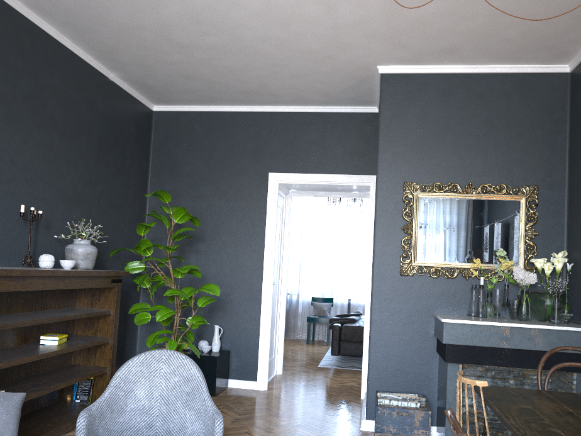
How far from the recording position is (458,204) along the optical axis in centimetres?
452

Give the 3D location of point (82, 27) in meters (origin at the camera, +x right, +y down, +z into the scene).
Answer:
(-1.58, -1.44, 4.27)

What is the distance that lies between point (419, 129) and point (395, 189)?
53 cm

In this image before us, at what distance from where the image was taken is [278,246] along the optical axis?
6611mm

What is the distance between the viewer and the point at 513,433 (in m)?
1.99

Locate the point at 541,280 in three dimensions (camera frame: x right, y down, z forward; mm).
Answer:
(1969, 495, 4385)

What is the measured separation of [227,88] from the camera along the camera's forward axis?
5.51 metres

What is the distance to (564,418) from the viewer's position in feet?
7.16

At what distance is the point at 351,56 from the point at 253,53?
0.80 m

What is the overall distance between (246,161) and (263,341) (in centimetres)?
192

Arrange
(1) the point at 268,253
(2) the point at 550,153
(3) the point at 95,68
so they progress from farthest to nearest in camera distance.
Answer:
(1) the point at 268,253, (3) the point at 95,68, (2) the point at 550,153

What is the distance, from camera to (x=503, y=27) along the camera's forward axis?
3.91m

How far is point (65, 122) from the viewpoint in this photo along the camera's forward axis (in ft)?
14.8

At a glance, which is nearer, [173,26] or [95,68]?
[173,26]

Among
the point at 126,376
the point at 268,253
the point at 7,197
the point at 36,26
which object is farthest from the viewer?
the point at 268,253

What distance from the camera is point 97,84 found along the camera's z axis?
5.03m

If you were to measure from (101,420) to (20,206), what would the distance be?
2057mm

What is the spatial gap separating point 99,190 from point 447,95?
3.17 meters

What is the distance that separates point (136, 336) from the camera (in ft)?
19.7

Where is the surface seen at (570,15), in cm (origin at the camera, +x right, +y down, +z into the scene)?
(182, -131, 368)

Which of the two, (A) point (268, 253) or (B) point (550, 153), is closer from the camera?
(B) point (550, 153)

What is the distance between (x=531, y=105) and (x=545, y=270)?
1352 mm

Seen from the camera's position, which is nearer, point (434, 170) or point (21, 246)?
point (21, 246)
